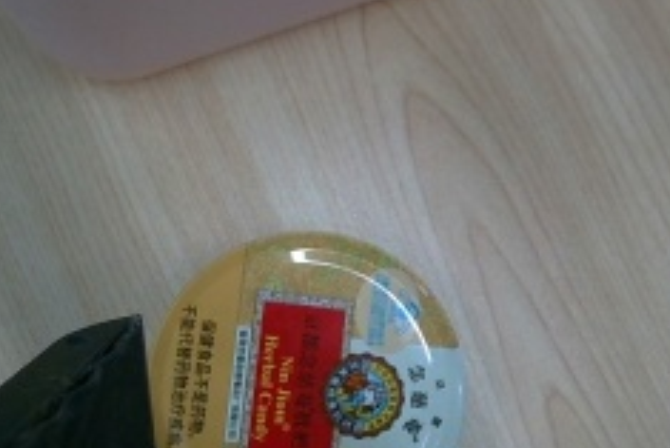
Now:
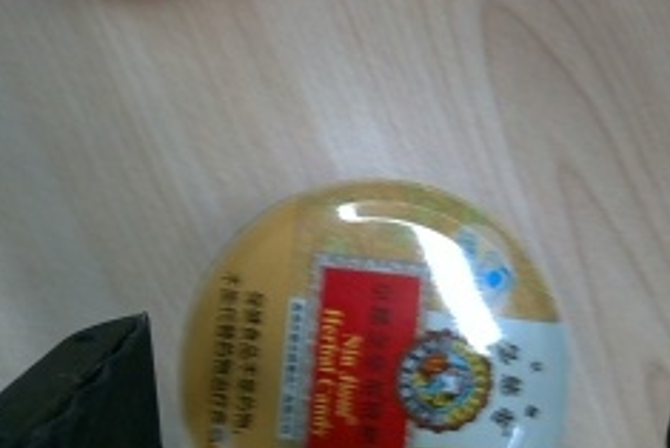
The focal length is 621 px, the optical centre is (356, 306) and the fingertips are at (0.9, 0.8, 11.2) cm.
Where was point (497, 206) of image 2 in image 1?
[416, 255]
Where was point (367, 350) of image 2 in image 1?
[300, 369]
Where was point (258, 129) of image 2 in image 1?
[217, 189]
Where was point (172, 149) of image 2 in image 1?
[144, 204]
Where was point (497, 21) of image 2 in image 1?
[416, 105]
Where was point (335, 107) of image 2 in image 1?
[281, 171]
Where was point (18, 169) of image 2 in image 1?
[14, 219]
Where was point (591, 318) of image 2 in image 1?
[496, 347]
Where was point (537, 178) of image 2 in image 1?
[450, 232]
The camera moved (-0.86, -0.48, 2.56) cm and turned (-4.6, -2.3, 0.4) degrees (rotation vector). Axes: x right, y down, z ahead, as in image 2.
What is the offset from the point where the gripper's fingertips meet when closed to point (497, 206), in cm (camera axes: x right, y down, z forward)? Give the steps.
Match in image 1: (416, 255)
Lens distortion: small
Corrected for the turn = (416, 255) rotated by (4.6, 2.3, -0.4) degrees = (441, 203)
Disparity in x = 441 − 497 = -56 px
Pixels from centre = 441 − 356 = 85 px
Depth = (focal length × move right − pixels from centre × move ahead) / disparity = (621 × (-0.86) − 85 × 2.56) / (-56) = (-534.06 − 217.6) / (-56) = -751.66 / (-56) = 13.4 cm
Right of the camera = (x − centre x) × depth / focal length = (497 − 356) × 13.4 / 621 = 3.0 cm
Down from the camera = (y − centre y) × depth / focal length = (206 − 306) × 13.4 / 621 = -2.2 cm
Offset = (right, down, depth) − fingertips = (3.0, -2.2, 13.4) − (0.9, 0.8, 11.2) = (2.1, -3.0, 2.2) cm
Is that point where the fingertips would close? no
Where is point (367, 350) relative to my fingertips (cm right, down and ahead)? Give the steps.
Match in image 1: (300, 369)
Lens distortion: small
Corrected for the turn = (300, 369) rotated by (4.6, 2.3, -0.4) degrees = (326, 319)
Disparity in x = 326 − 367 = -41 px
Pixels from centre = 326 − 356 = -30 px
Depth = (focal length × move right − pixels from centre × move ahead) / disparity = (621 × (-0.86) − (-30) × 2.56) / (-41) = (-534.06 − (-76.8)) / (-41) = -457.26 / (-41) = 11.2 cm
Right of the camera = (x − centre x) × depth / focal length = (367 − 356) × 11.2 / 621 = 0.2 cm
Down from the camera = (y − centre y) × depth / focal length = (350 − 306) × 11.2 / 621 = 0.8 cm
Offset = (right, down, depth) − fingertips = (0.2, 0.8, 11.2) − (0.9, 0.8, 11.2) = (-0.7, 0.0, 0.0) cm
Is that point where the fingertips would close? yes
